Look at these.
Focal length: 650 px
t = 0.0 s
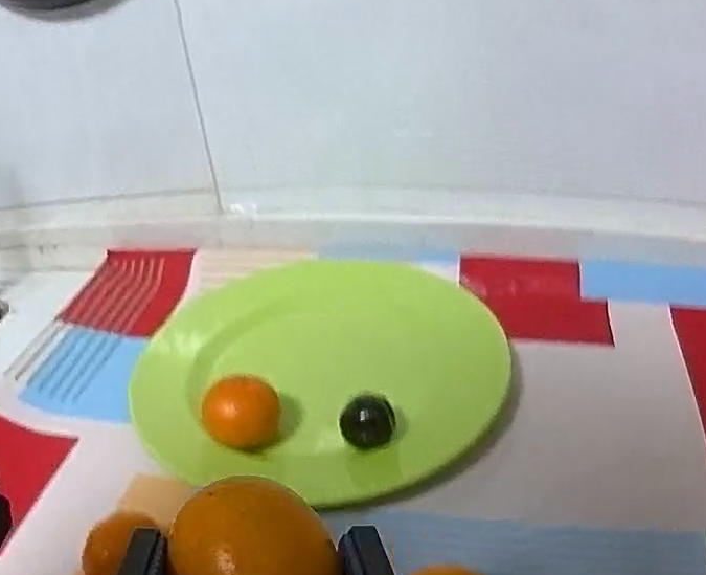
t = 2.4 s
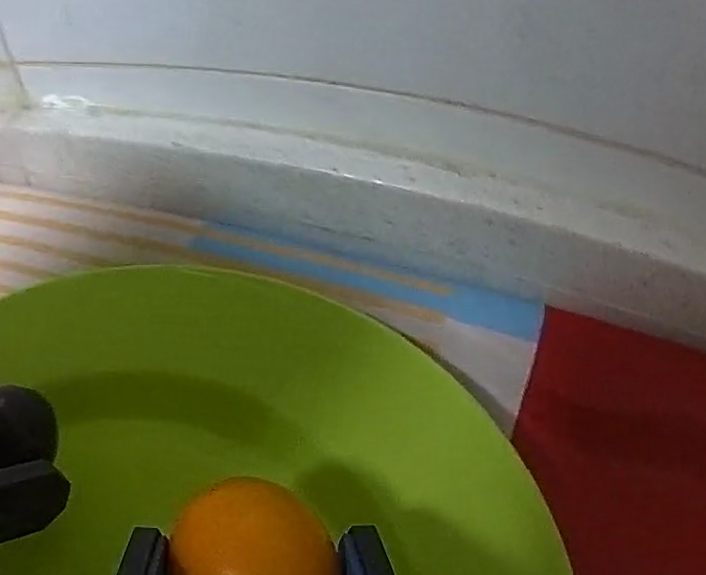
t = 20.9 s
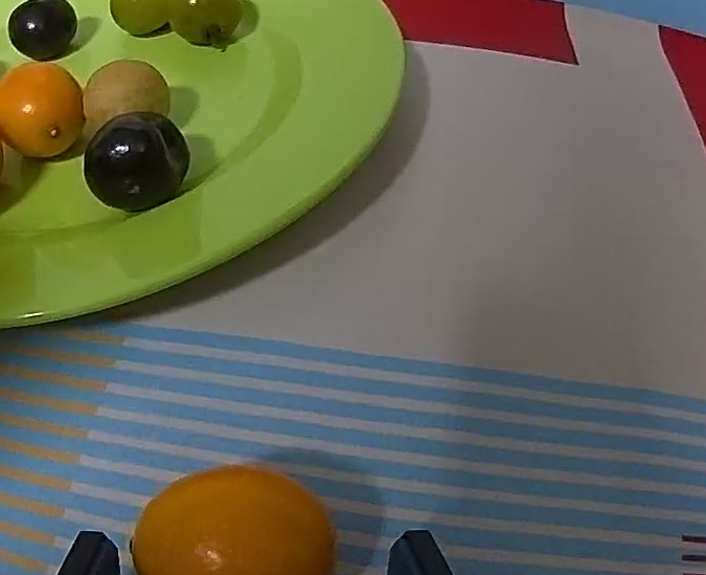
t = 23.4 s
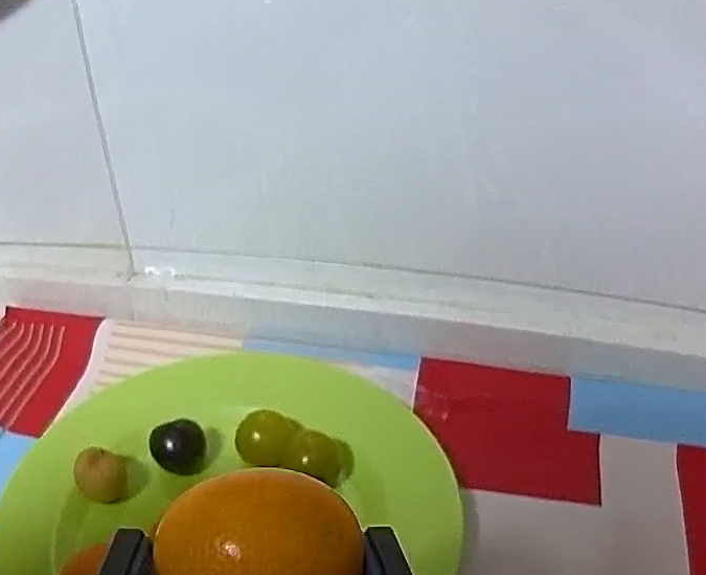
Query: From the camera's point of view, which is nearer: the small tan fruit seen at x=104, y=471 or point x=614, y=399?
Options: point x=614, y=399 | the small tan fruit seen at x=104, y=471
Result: the small tan fruit seen at x=104, y=471
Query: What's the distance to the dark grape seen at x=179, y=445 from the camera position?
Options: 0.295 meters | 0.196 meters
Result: 0.295 meters
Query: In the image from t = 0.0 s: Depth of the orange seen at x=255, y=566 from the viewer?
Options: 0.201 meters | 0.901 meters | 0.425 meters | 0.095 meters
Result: 0.095 meters
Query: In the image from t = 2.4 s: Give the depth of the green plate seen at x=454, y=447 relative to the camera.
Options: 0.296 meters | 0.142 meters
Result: 0.142 meters
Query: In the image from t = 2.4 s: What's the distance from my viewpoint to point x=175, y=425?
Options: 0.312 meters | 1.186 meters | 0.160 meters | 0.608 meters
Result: 0.160 meters
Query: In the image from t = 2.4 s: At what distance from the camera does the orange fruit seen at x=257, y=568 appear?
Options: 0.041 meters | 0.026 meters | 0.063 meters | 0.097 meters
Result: 0.097 meters
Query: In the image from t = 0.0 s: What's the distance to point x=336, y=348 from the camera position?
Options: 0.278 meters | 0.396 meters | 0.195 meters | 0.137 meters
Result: 0.396 meters
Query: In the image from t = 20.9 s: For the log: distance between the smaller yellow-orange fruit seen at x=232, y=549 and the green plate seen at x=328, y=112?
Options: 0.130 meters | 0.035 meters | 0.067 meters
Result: 0.130 meters
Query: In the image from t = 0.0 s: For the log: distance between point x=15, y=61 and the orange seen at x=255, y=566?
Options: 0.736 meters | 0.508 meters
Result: 0.508 meters
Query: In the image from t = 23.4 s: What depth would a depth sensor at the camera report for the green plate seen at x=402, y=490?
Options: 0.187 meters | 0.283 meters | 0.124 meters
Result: 0.283 meters
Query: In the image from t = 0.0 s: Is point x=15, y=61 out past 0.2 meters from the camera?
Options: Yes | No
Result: Yes
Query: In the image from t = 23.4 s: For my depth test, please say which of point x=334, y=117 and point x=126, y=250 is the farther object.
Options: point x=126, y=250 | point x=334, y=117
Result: point x=126, y=250
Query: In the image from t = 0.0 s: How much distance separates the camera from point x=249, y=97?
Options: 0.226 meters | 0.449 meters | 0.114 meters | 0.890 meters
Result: 0.449 meters
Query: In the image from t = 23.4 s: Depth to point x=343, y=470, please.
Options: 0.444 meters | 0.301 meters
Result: 0.301 meters
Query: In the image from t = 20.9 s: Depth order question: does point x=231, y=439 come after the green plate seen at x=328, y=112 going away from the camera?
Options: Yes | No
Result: No
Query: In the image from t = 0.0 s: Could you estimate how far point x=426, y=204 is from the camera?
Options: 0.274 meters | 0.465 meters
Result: 0.465 meters
